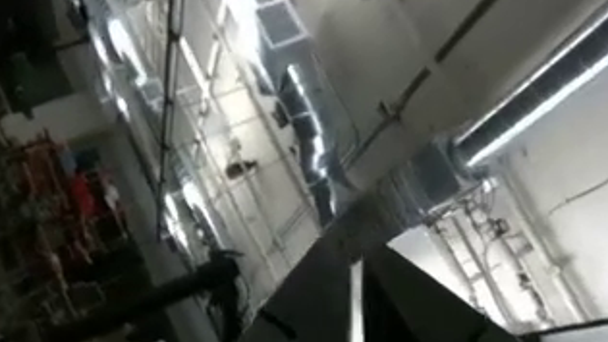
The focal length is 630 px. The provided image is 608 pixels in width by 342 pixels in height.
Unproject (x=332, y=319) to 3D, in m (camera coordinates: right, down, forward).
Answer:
(0.003, 0.018, 0.076)

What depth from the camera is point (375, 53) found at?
10.372 feet

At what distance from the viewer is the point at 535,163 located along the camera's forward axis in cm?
261.0

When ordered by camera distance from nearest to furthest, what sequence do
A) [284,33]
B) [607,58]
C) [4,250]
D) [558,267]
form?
[607,58], [558,267], [284,33], [4,250]

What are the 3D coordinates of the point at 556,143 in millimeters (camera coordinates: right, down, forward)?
(1000, -107, 2466)

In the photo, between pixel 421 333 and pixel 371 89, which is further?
pixel 371 89

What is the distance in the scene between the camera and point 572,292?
2.70m

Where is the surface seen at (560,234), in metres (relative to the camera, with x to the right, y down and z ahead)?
(1.085, 0.269, 2.640)

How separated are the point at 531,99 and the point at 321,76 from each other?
1.69 meters

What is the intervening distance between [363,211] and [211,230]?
74.67 inches

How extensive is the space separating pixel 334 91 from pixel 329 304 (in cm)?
358.1

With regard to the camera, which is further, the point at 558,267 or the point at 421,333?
the point at 558,267

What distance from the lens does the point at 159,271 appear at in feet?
14.52

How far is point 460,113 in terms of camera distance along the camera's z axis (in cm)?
282.7

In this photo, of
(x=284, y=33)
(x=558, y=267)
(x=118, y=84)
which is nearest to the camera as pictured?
(x=558, y=267)

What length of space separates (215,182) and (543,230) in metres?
2.60

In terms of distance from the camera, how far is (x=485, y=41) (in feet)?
8.26

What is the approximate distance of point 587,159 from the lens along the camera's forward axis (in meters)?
2.37

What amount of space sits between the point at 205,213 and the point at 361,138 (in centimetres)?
155.5

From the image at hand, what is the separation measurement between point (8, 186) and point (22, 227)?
0.28 metres

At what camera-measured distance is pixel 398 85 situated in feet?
10.17

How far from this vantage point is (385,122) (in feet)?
10.88

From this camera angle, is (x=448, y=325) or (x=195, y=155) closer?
(x=448, y=325)
